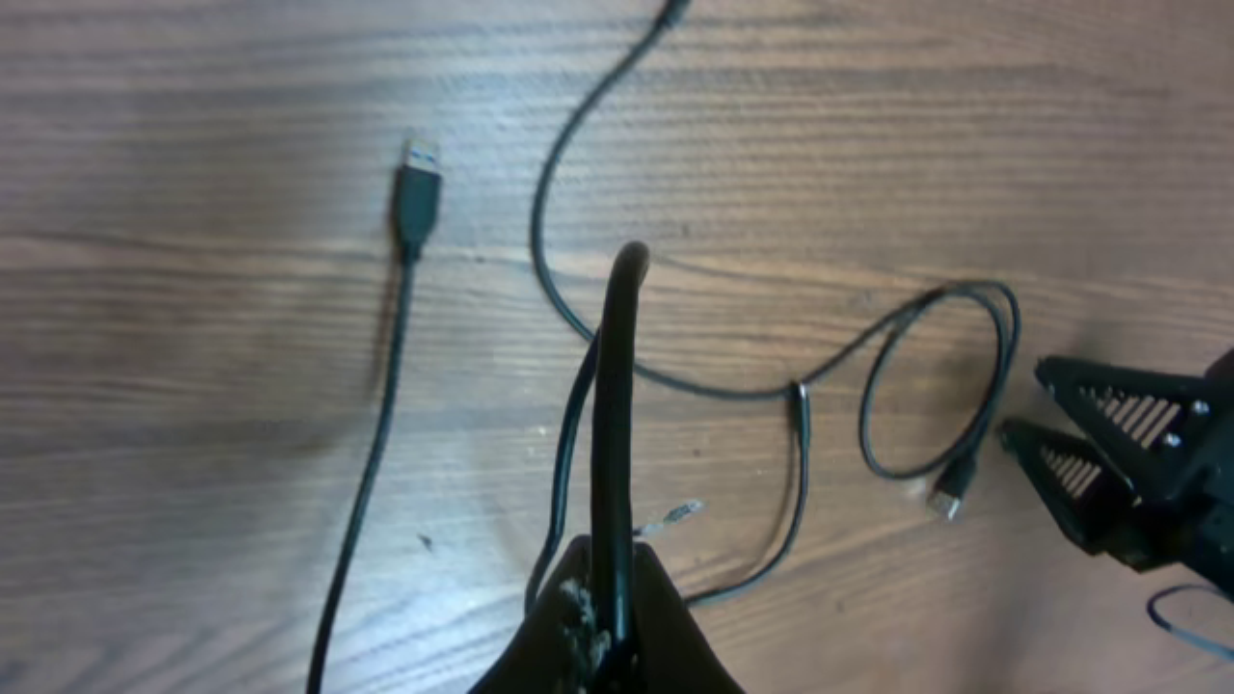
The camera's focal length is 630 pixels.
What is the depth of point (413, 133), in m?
0.25
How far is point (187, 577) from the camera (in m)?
0.25
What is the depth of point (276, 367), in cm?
24.8
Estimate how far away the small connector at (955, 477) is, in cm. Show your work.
Actual size ≈ 4.4 cm
Edges: (938, 513), (968, 453)
Apparent size = √((968 − 938)² + (513 − 453)²) = 67 px
Depth = focal length × actual size ÷ apparent size = 630 × 4.4 ÷ 67 = 41.4 cm
